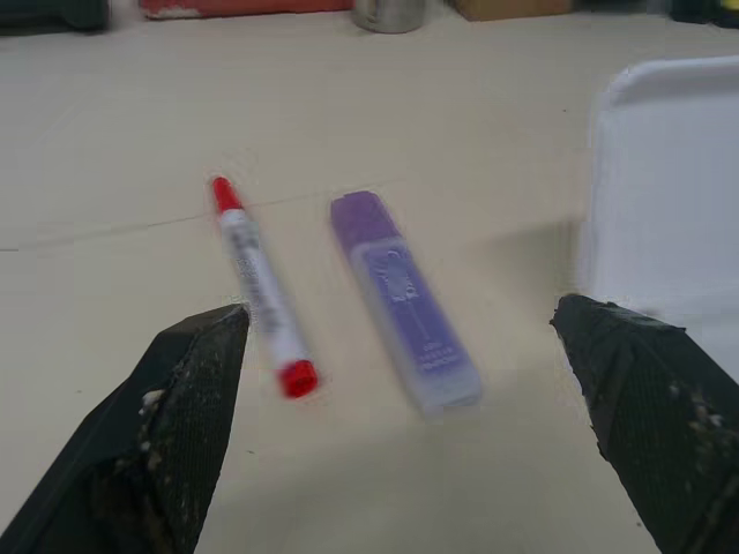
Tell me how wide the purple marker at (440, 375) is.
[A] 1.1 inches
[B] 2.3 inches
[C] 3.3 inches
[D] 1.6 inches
A
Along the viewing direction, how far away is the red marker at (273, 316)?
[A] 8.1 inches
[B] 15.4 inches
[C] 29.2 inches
A
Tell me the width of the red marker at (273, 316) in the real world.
0.6 inches
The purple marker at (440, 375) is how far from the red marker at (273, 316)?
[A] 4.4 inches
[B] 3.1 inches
B
